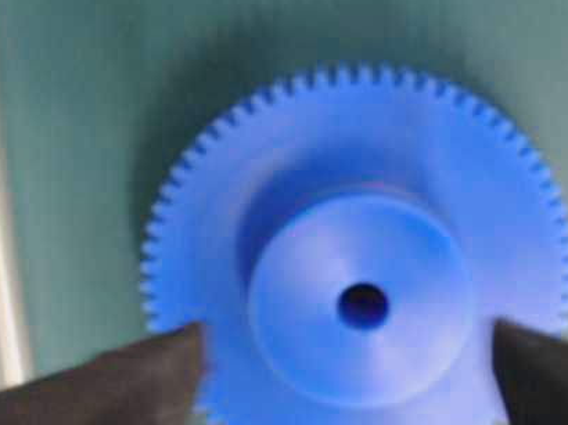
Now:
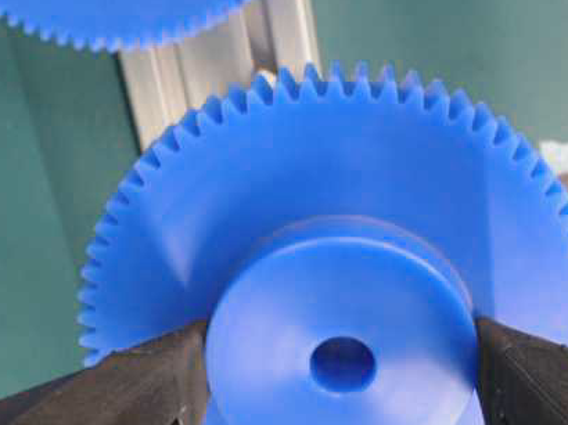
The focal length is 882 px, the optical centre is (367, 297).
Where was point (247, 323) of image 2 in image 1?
moved
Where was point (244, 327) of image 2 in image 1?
moved
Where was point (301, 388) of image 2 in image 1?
moved
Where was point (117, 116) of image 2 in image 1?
out of view
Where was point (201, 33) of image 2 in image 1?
out of view
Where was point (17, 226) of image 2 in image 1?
out of view
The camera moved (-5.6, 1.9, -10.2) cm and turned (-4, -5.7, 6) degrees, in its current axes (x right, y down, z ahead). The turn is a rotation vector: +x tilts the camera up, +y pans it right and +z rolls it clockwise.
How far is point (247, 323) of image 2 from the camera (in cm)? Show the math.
In image 1: it moved, so can't triangulate
Depth by eye ≈ 15.6 cm
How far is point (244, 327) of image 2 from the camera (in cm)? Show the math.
In image 1: it moved, so can't triangulate
Depth by eye ≈ 15.7 cm
